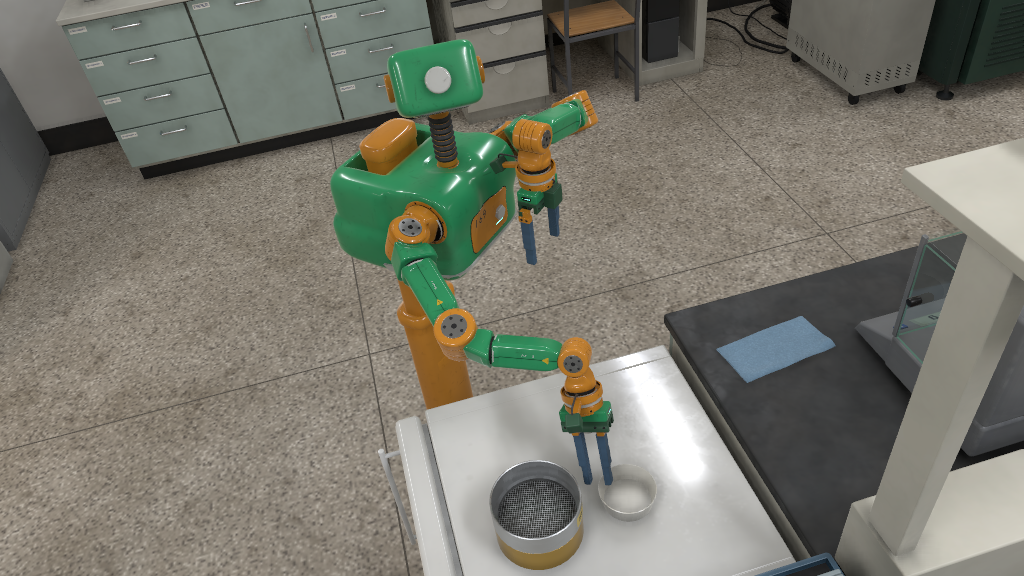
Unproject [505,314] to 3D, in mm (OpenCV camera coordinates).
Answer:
(-25, 103, 2986)

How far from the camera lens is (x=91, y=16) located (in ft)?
11.279

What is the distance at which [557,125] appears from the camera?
51.62 inches

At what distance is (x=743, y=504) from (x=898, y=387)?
372 millimetres

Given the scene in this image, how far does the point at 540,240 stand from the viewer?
3315mm

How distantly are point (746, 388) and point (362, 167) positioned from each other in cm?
87.3

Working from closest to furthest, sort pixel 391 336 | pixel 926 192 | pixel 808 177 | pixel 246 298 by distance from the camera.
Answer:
pixel 926 192 < pixel 391 336 < pixel 246 298 < pixel 808 177

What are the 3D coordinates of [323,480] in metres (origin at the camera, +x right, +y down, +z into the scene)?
(-0.608, 0.621, 2.485)

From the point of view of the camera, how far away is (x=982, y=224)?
2.328 ft

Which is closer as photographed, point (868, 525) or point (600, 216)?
point (868, 525)

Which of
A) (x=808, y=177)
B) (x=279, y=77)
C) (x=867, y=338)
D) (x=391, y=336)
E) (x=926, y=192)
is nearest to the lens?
(x=926, y=192)

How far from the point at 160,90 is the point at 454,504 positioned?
3.154m

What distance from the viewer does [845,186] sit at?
337.3 centimetres

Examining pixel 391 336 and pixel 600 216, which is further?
pixel 600 216

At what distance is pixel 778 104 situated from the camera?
3.962m

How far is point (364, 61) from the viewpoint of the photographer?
3908 millimetres

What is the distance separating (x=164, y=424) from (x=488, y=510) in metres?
1.835

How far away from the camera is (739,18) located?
4.799 meters

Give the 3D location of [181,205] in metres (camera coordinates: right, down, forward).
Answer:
(-1.649, -0.412, 3.841)

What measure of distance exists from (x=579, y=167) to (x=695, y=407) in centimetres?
238.0

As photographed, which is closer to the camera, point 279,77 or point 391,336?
point 391,336

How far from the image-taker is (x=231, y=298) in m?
3.241

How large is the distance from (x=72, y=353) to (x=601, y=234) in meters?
2.211
